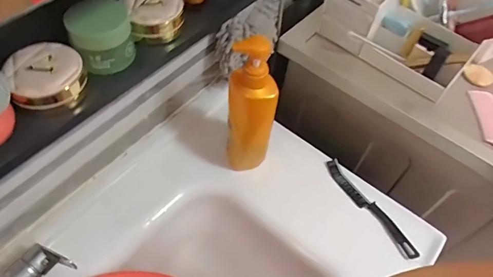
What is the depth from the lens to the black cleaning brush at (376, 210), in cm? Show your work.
Edge pixels: (327, 161), (415, 258)
Actual size parallel to the image plane ≈ 22.7 cm
Size in the image = √((415 - 327)² + (258 - 161)²) = 131 px
Focal length ≈ 380 px
Depth = focal length · actual size / size in the image = 380 · 22.7 / 131 = 65.8 cm
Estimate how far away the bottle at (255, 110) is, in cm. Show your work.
Edge pixels: (255, 35), (250, 169)
Actual size parallel to the image plane ≈ 20.1 cm
Size in the image = √((255 - 250)² + (169 - 35)²) = 134 px
Depth = focal length · actual size / size in the image = 380 · 20.1 / 134 = 57.0 cm
